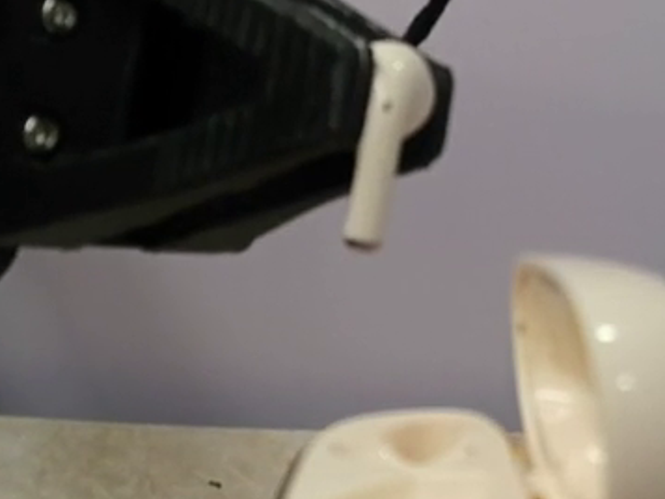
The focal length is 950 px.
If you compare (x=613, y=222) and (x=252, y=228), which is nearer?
(x=252, y=228)

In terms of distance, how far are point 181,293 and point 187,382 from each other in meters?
0.086

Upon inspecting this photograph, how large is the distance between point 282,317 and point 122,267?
14.8cm

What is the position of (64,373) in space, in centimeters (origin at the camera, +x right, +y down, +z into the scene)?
(-23.2, 10.8, 81.3)

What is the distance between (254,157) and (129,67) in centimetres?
4.1

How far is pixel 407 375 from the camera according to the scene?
89.2cm

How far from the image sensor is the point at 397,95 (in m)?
0.131

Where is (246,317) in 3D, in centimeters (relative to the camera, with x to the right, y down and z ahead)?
(-7.5, 5.9, 83.4)

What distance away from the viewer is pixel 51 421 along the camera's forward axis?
2.512ft

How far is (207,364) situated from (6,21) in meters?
0.693

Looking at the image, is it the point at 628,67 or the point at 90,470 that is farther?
the point at 628,67

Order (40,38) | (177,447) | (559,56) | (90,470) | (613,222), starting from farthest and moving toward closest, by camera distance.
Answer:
(613,222)
(559,56)
(177,447)
(90,470)
(40,38)

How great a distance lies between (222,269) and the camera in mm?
813

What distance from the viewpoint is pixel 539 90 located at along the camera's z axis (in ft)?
2.709

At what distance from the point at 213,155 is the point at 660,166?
2.676 ft

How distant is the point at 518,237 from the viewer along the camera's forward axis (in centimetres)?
87.1

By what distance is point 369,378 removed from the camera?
0.884 metres

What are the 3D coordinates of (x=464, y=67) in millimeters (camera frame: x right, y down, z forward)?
(114, -156, 802)

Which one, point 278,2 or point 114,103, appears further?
point 114,103

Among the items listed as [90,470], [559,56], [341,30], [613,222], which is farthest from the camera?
[613,222]

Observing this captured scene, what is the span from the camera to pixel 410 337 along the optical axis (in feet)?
2.885

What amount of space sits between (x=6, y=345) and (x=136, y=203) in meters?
0.692

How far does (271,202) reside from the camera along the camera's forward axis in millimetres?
168
